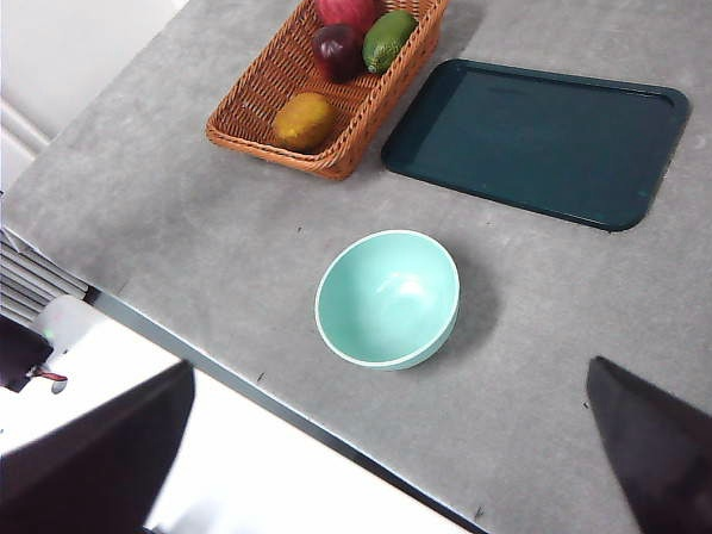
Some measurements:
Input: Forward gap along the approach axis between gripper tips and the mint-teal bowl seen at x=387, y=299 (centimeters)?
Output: Estimated 32.3 centimeters.
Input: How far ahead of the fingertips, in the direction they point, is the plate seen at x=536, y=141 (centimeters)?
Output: I'd say 42.1 centimeters.
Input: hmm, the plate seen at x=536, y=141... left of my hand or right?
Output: Going by the photo, right.
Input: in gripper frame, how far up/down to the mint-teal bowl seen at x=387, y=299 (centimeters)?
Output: The gripper should go 14.5 centimeters down.
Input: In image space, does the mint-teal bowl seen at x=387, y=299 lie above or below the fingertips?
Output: In the picture, the mint-teal bowl seen at x=387, y=299 is above the fingertips.
